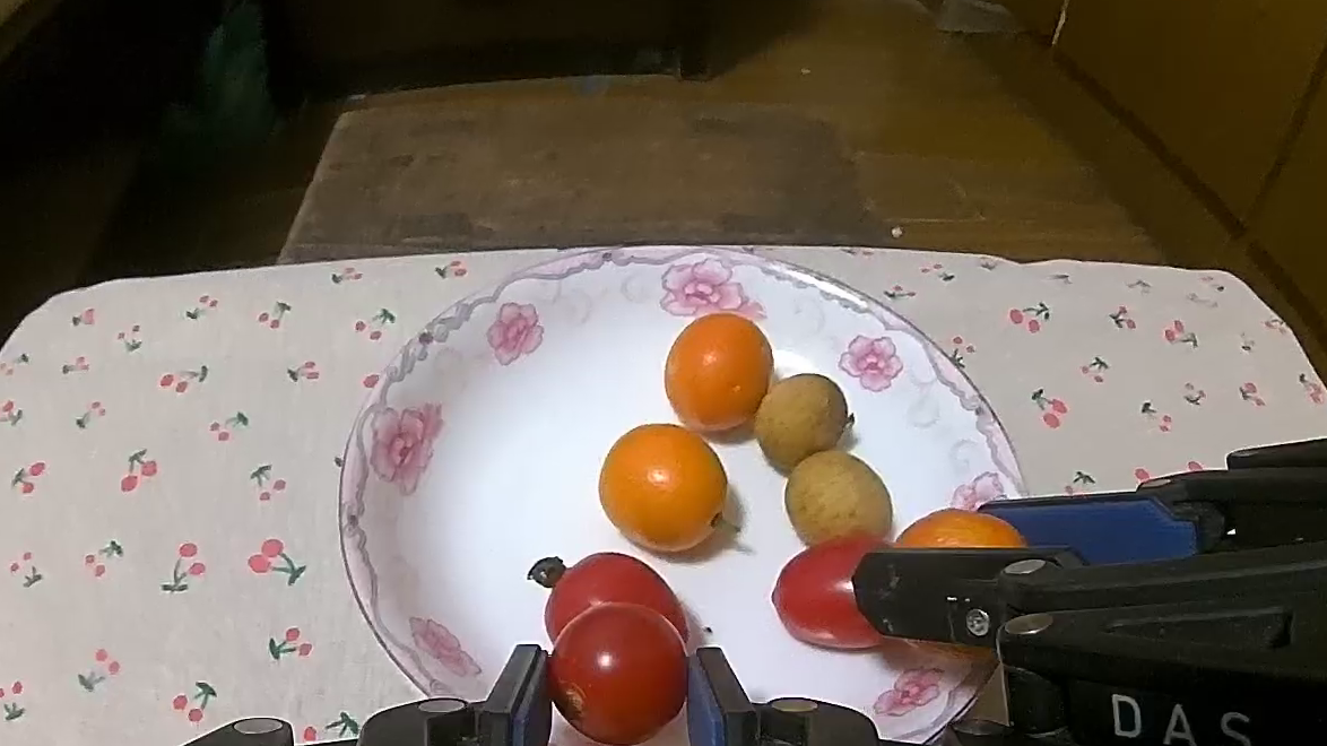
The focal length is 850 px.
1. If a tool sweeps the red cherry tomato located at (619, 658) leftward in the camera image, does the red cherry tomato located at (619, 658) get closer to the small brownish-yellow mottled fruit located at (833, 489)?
No
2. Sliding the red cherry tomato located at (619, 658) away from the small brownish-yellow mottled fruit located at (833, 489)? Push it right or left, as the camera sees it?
Left
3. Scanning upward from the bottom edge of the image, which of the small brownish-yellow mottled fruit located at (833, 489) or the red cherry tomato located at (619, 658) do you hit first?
The red cherry tomato
